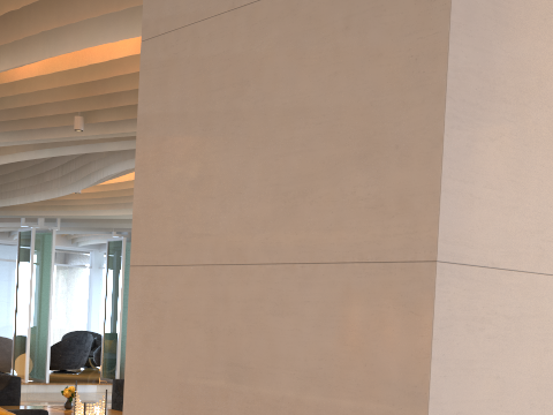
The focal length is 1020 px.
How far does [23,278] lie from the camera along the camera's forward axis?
22349 mm

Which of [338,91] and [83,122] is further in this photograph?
[83,122]

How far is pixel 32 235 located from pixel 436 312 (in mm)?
20740

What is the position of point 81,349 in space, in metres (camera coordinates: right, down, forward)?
(-4.74, 3.50, 25.74)

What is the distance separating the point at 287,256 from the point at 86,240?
25980 mm

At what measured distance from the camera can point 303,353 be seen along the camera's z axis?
225 centimetres

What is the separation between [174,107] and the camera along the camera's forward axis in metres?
2.84

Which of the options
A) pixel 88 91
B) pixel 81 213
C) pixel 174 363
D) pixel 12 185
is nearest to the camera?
pixel 174 363

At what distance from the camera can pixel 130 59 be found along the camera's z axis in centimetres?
948

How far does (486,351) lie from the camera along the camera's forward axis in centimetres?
200

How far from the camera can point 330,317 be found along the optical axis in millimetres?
2186

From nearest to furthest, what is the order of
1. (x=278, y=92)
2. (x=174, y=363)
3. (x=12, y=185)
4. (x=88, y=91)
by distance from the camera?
(x=278, y=92) < (x=174, y=363) < (x=88, y=91) < (x=12, y=185)

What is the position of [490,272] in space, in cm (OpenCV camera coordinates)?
(42, 13, 202)

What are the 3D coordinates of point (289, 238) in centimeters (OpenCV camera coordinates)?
(3, 7, 234)

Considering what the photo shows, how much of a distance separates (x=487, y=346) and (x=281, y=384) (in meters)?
0.53

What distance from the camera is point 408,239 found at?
2008 mm

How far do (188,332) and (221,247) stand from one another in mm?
257

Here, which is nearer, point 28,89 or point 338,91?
point 338,91

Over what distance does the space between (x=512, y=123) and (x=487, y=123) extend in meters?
0.07

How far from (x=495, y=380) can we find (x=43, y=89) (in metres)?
8.98

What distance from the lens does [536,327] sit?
209cm

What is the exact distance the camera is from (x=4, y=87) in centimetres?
1100

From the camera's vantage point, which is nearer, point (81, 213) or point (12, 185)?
point (12, 185)
